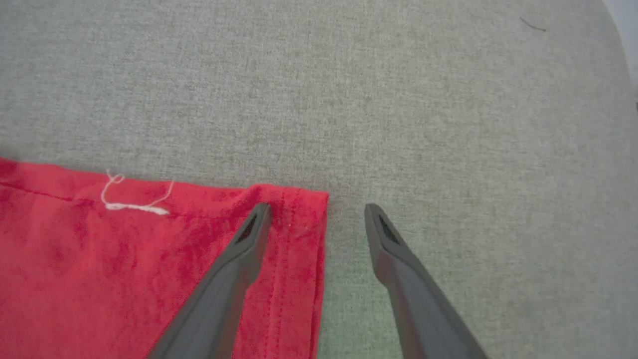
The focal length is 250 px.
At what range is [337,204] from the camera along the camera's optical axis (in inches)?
4.54

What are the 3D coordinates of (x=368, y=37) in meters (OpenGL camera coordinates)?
(0.028, 0.079, -0.137)

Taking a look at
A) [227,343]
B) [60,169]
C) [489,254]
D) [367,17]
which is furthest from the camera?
[367,17]

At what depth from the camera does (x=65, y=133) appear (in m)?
0.108

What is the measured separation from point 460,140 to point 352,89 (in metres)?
0.063

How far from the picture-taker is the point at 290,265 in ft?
0.344

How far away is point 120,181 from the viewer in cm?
10.1

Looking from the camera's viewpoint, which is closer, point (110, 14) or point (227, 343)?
point (227, 343)

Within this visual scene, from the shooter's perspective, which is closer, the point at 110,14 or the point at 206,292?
the point at 206,292

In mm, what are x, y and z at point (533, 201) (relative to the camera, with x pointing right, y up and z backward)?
(116, -13, -129)

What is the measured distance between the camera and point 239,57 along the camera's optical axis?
125 mm

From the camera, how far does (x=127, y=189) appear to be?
100mm

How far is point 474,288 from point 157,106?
17.5cm

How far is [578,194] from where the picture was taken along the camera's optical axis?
5.33 inches

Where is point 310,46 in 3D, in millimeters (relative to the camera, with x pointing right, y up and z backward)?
(-4, 71, -131)

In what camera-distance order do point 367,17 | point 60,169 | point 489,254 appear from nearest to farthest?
point 60,169
point 489,254
point 367,17

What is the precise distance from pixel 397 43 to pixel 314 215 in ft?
0.357

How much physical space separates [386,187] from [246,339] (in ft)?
0.294

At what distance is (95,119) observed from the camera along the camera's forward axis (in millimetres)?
111

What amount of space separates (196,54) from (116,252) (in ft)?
0.322

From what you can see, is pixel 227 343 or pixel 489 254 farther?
pixel 489 254

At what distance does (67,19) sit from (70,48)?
2.0cm

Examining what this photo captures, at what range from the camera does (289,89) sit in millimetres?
124
